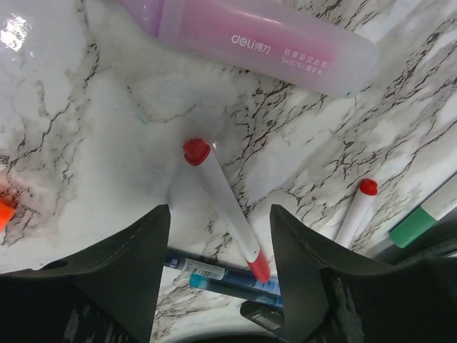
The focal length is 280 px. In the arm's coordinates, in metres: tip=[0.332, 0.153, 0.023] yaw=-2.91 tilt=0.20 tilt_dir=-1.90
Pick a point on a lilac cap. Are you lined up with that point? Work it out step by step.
Lilac cap: pixel (145, 11)
Where the gripper would land: (218, 210)
Offset right in the image ≈ -0.020 m
Offset up in the image ≈ 0.094 m
Image right, in the arm's axes = (cos(yaw), sin(yaw)) = (cos(-2.91), sin(-2.91)) = (-0.973, -0.230)
Image up, in the arm's axes = (-sin(yaw), cos(yaw)) = (0.230, -0.973)
Move = offset right · image right + offset up · image up = -0.020 · (-0.973, -0.230) + 0.094 · (0.230, -0.973) = (0.041, -0.087) m
New position = tip + move = (0.332, 0.153) + (0.041, -0.087) = (0.373, 0.066) m
Length of the move = √(0.041² + (-0.087)²) = 0.096 m
Lined up (within 0.02 m)? 0.096 ≥ 0.02, so no
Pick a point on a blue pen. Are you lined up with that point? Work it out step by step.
Blue pen: pixel (240, 278)
Where the gripper would land: (218, 210)
Offset right in the image ≈ 0.013 m
Offset up in the image ≈ -0.074 m
Image right, in the arm's axes = (cos(yaw), sin(yaw)) = (cos(-2.91), sin(-2.91)) = (-0.973, -0.230)
Image up, in the arm's axes = (-sin(yaw), cos(yaw)) = (0.230, -0.973)
Move = offset right · image right + offset up · image up = 0.013 · (-0.973, -0.230) + (-0.074) · (0.230, -0.973) = (-0.030, 0.069) m
New position = tip + move = (0.332, 0.153) + (-0.030, 0.069) = (0.302, 0.222) m
Length of the move = √((-0.030)² + 0.069²) = 0.075 m
Lined up (within 0.02 m)? 0.075 ≥ 0.02, so no
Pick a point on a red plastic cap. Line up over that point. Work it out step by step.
Red plastic cap: pixel (197, 150)
Where the gripper would land: (218, 210)
Offset right in the image ≈ -0.009 m
Offset up in the image ≈ 0.038 m
Image right, in the arm's axes = (cos(yaw), sin(yaw)) = (cos(-2.91), sin(-2.91)) = (-0.973, -0.230)
Image up, in the arm's axes = (-sin(yaw), cos(yaw)) = (0.230, -0.973)
Move = offset right · image right + offset up · image up = -0.009 · (-0.973, -0.230) + 0.038 · (0.230, -0.973) = (0.017, -0.035) m
New position = tip + move = (0.332, 0.153) + (0.017, -0.035) = (0.349, 0.118) m
Length of the move = √(0.017² + (-0.035)²) = 0.039 m
Lined up to begin with (within 0.02 m)? 0.039 ≥ 0.02, so no
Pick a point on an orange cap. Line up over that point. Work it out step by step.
Orange cap: pixel (7, 212)
Where the gripper would land: (218, 210)
Offset right in the image ≈ -0.103 m
Offset up in the image ≈ 0.010 m
Image right, in the arm's axes = (cos(yaw), sin(yaw)) = (cos(-2.91), sin(-2.91)) = (-0.973, -0.230)
Image up, in the arm's axes = (-sin(yaw), cos(yaw)) = (0.230, -0.973)
Move = offset right · image right + offset up · image up = -0.103 · (-0.973, -0.230) + 0.010 · (0.230, -0.973) = (0.103, 0.014) m
New position = tip + move = (0.332, 0.153) + (0.103, 0.014) = (0.435, 0.167) m
Length of the move = √(0.103² + 0.014²) = 0.104 m
Lined up to begin with (within 0.02 m)? 0.104 ≥ 0.02, so no
